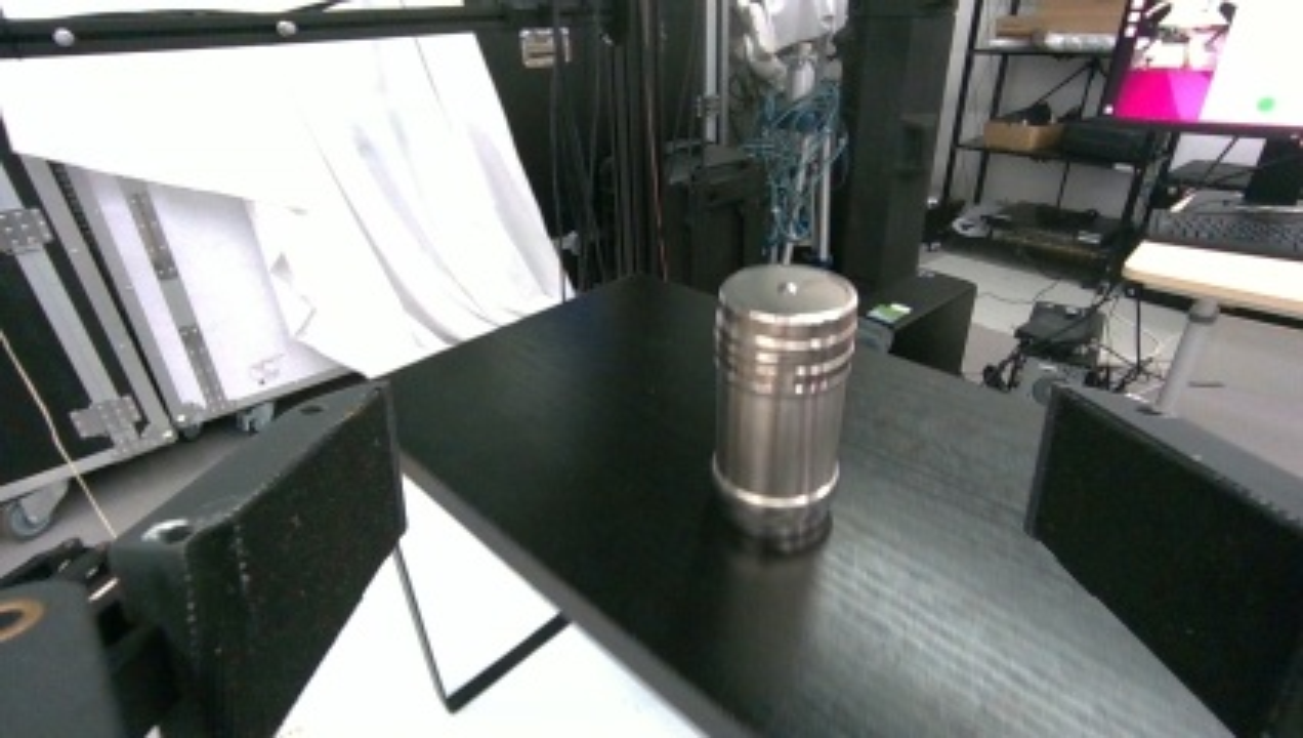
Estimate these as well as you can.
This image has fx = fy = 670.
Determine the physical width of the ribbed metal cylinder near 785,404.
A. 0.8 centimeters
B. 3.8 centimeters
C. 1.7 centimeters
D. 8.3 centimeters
B

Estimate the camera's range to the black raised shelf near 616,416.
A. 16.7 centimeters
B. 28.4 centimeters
B

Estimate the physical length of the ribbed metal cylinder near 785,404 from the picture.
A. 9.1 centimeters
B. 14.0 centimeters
A

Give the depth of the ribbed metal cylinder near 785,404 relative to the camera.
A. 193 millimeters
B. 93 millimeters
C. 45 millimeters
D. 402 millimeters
A

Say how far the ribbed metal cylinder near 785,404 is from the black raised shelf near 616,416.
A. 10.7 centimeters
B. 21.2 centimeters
A

